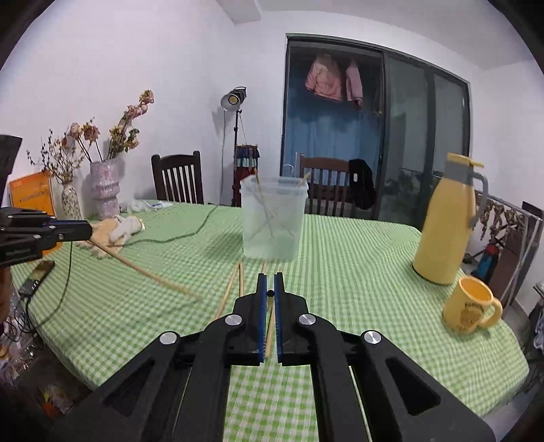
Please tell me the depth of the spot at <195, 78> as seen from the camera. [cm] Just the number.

126.6

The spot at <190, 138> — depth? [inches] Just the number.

56.8

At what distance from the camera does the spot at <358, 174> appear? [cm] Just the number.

118.4

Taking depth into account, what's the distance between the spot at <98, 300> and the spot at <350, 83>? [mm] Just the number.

2950

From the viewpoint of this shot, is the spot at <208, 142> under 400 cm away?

yep

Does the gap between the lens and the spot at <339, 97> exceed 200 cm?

yep

